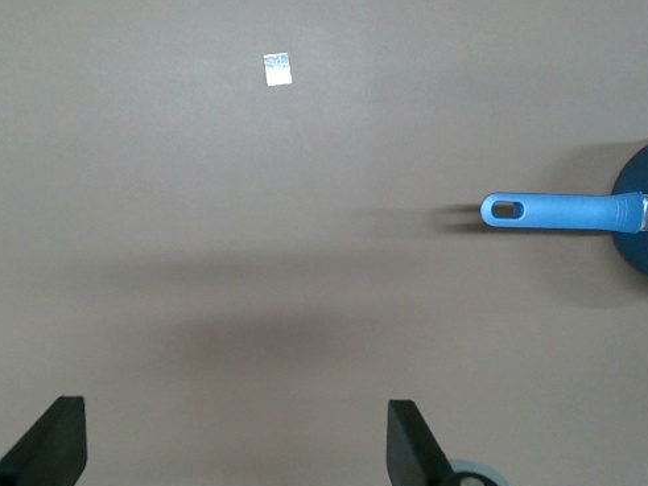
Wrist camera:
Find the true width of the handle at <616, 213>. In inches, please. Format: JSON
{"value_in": 1.2}
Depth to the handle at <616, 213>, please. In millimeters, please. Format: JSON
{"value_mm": 459}
